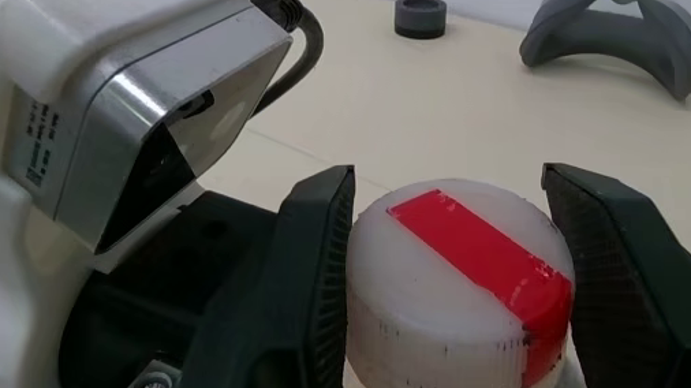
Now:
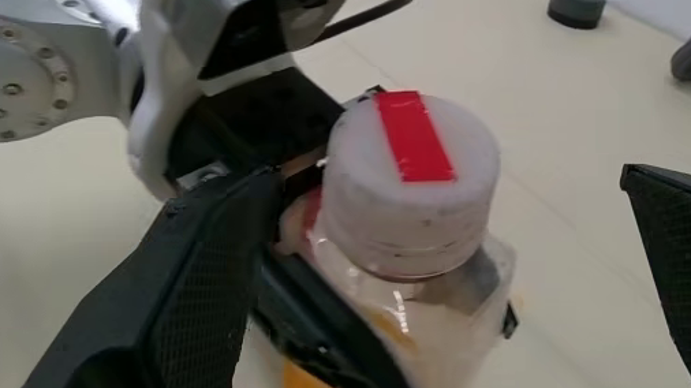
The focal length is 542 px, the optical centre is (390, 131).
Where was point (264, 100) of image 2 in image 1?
moved
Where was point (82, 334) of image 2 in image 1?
on the gripper
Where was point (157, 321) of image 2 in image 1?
on the gripper
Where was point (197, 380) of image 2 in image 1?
on the gripper
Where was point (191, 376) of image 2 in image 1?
on the gripper
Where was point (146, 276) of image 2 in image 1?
on the gripper
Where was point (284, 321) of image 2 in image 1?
moved
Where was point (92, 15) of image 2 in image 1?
out of view
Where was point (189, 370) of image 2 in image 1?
on the gripper
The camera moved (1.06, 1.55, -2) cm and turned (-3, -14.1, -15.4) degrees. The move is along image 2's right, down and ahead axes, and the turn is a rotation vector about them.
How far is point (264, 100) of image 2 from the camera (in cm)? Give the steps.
In image 1: it moved, so can't triangulate
Estimated depth ~ 16.7 cm
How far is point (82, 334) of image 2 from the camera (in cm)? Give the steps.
In image 1: it moves with the camera, so can't triangulate
Estimated depth ~ 5.7 cm
